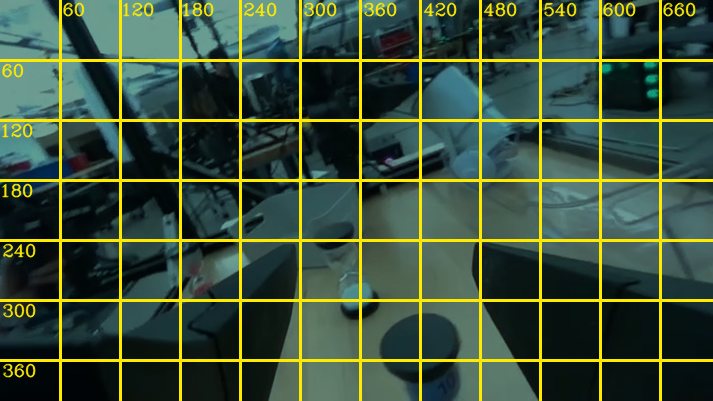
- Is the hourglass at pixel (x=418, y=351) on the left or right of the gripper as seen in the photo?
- right
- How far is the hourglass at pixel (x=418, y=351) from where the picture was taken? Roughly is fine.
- ~20 cm
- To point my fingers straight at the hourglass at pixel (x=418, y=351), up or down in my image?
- down
